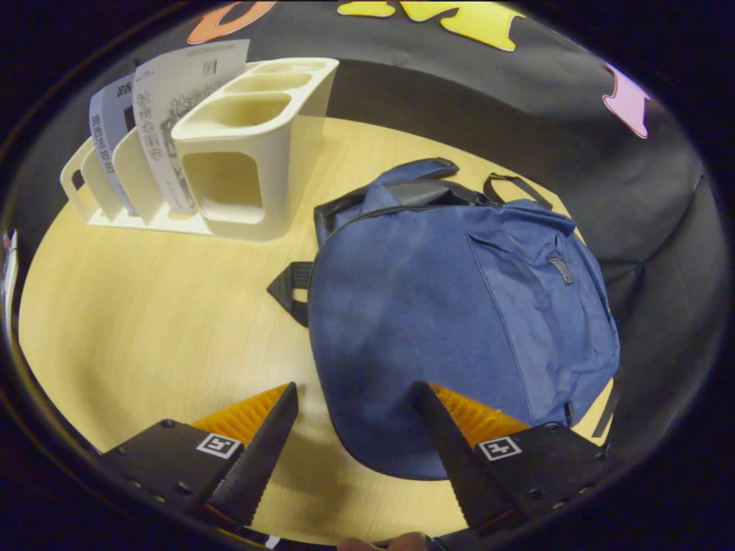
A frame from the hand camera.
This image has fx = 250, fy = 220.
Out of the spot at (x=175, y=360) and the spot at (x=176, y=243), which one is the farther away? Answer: the spot at (x=176, y=243)
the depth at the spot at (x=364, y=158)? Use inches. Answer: 15.7 inches
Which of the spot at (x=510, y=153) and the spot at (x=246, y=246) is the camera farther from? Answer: the spot at (x=510, y=153)
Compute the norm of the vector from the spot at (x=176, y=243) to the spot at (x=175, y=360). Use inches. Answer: 6.8 inches
